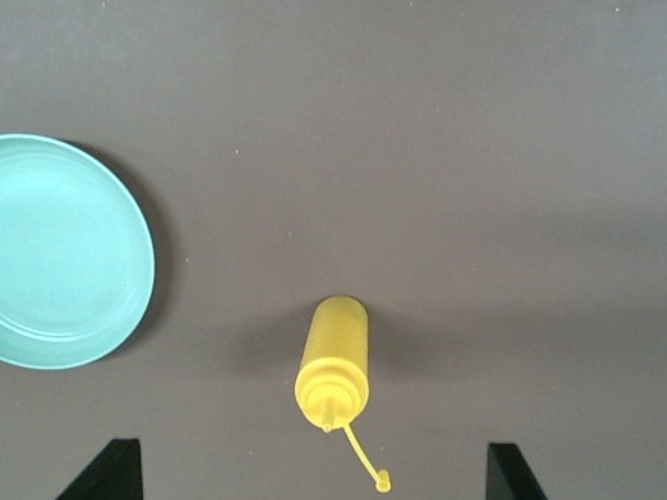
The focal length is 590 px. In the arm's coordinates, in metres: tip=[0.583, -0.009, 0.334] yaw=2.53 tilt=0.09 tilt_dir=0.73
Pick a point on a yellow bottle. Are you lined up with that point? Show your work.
Yellow bottle: pixel (331, 389)
Going straight down, the gripper lands at: (348, 230)
Offset right in the image ≈ -0.007 m
Offset up in the image ≈ -0.073 m
Image right, in the arm's axes = (cos(yaw), sin(yaw)) = (cos(2.53), sin(2.53)) = (-0.819, 0.574)
Image up, in the arm's axes = (-sin(yaw), cos(yaw)) = (-0.574, -0.819)
Move = offset right × image right + offset up × image up = -0.007 × (-0.819, 0.574) + (-0.073) × (-0.574, -0.819) = (0.048, 0.056) m
New position = tip + move = (0.583, -0.009) + (0.048, 0.056) = (0.631, 0.047) m
Distance to move = √(0.048² + 0.056²) = 0.074 m
Lined up (within 0.02 m)? 0.074 ≥ 0.02, so no
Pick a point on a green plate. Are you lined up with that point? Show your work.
Green plate: pixel (35, 254)
Going straight down, the gripper lands at: (348, 230)
Offset right in the image ≈ -0.266 m
Offset up in the image ≈ -0.018 m
Image right, in the arm's axes = (cos(yaw), sin(yaw)) = (cos(2.53), sin(2.53)) = (-0.819, 0.574)
Image up, in the arm's axes = (-sin(yaw), cos(yaw)) = (-0.574, -0.819)
Move = offset right × image right + offset up × image up = -0.266 × (-0.819, 0.574) + (-0.018) × (-0.574, -0.819) = (0.228, -0.138) m
New position = tip + move = (0.583, -0.009) + (0.228, -0.138) = (0.811, -0.147) m
Distance to move = √(0.228² + (-0.138)²) = 0.267 m
Lined up (within 0.02 m)? 0.267 ≥ 0.02, so no
